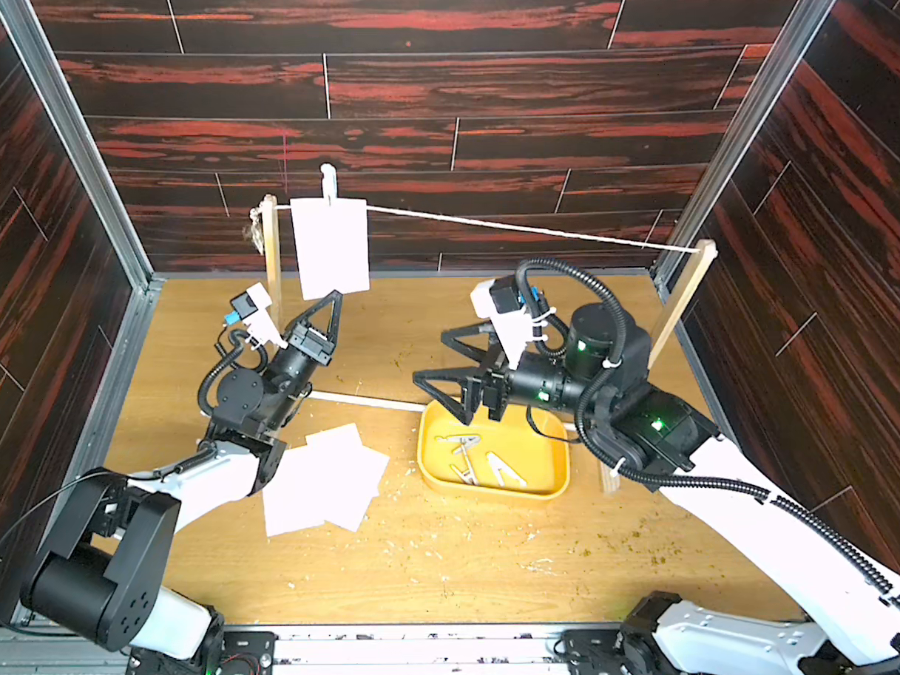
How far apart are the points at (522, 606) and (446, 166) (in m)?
0.755
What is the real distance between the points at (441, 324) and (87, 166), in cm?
74.4
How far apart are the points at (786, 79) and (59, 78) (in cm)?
119.4
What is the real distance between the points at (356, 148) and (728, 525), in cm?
79.9
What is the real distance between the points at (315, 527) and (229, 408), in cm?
34.3
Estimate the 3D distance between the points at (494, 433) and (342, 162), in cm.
57.1
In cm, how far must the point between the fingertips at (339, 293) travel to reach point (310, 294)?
4.0
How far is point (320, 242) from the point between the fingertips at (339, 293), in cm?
8.0
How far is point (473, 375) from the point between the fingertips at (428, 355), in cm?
10.0
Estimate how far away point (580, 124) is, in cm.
96.3
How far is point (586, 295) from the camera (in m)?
1.193
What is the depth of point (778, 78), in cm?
88.4
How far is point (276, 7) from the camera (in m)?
0.809
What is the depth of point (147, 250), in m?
1.206
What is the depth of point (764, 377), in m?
0.932
